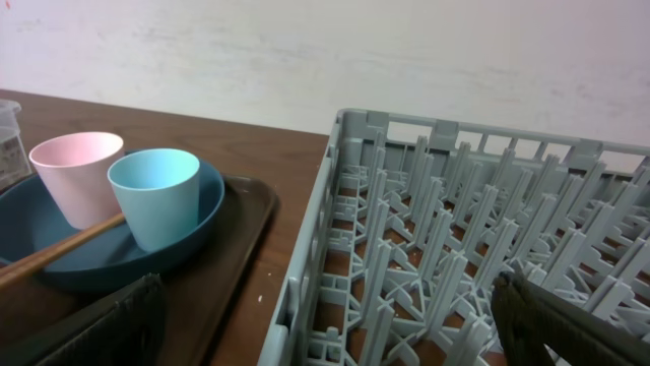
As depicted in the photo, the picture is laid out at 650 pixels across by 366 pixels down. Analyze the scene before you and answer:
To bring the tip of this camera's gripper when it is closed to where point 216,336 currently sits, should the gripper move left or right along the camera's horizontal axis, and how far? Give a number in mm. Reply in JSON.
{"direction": "left", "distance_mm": 83}

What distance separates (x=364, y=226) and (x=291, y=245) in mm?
85

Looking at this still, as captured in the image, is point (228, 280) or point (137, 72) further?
point (137, 72)

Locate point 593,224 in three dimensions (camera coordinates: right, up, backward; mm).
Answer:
(273, -43, -328)

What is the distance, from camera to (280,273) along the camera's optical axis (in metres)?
0.322

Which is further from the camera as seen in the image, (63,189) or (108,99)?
(108,99)

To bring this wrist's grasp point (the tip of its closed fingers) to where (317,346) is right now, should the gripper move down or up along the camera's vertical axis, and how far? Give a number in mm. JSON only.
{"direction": "down", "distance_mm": 87}

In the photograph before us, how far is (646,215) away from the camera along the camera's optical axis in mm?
430

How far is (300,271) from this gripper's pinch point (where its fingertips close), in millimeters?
98

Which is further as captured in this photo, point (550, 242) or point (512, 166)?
point (512, 166)

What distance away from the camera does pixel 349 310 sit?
275 mm

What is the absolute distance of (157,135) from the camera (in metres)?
0.559

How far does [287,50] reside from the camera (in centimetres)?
56.0

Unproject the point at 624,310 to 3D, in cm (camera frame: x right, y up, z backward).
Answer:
(27.1, -11.6, -29.4)

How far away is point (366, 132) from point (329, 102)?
162 millimetres

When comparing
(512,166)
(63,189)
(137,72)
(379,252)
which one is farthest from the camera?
(137,72)

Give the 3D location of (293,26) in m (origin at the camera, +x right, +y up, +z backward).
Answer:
(-0.048, 0.255, -0.542)

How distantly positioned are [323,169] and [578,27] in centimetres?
47.1

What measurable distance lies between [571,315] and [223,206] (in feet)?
1.237

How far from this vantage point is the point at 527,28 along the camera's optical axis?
49.2 centimetres

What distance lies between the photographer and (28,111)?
1.979 ft

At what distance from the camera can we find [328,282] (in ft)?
0.984

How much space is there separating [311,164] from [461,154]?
21.9cm

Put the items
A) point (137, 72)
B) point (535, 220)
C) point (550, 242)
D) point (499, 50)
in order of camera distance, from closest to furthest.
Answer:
1. point (535, 220)
2. point (550, 242)
3. point (499, 50)
4. point (137, 72)

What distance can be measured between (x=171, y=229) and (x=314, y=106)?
373mm

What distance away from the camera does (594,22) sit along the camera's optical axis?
18.78 inches

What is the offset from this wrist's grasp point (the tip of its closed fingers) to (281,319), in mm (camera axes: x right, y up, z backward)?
(-21, -37, -77)
